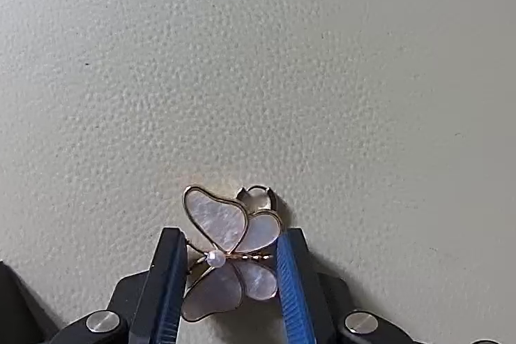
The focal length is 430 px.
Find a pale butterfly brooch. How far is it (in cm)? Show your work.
Position in the image: (243, 225)
Edge pixels: (232, 199), (232, 309)
Apparent size = 309 - 199 = 110 px
Real size ~ 3.4 cm
Depth = focal length * real size / apparent size = 430 * 3.4 / 110 = 13.3 cm
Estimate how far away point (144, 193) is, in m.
0.128
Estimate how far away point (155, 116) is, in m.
0.132
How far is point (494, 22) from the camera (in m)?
0.139
